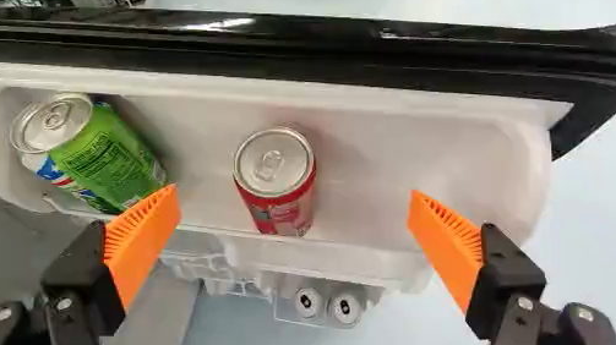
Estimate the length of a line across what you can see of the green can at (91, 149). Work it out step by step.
Actual span: about 5.7 cm
Edges: (74, 179), (114, 111)
Span in pixels = sqrt((114 - 74)^2 + (179 - 111)^2) = 79 px
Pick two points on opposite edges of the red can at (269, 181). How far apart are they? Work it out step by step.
Actual span: about 5.5 cm
Edges: (235, 181), (314, 181)
Span in pixels = 314 - 235 = 79 px
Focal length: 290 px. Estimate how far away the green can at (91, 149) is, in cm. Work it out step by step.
Depth = focal length * actual span / span in pixels = 290 * 5.7 / 79 = 20.9 cm
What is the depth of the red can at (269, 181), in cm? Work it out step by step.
Depth = focal length * actual span / span in pixels = 290 * 5.5 / 79 = 20.2 cm
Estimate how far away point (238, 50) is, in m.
0.180
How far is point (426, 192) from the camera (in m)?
0.254
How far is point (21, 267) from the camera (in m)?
0.486
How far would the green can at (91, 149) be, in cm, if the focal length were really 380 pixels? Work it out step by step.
Depth = focal length * actual span / span in pixels = 380 * 5.7 / 79 = 27.4 cm
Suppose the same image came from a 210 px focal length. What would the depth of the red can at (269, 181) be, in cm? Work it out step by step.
Depth = focal length * actual span / span in pixels = 210 * 5.5 / 79 = 14.6 cm
